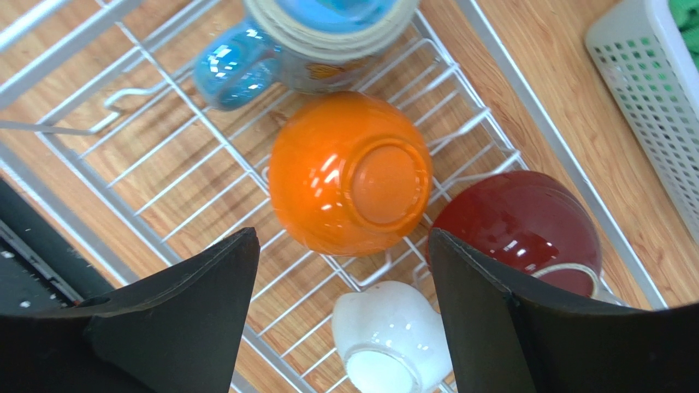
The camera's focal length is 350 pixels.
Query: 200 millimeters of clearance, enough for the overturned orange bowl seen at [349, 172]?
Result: yes
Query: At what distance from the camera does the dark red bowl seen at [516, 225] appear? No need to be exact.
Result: ~215 millimeters
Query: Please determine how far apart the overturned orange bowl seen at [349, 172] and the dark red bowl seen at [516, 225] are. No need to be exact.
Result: ~110 millimeters
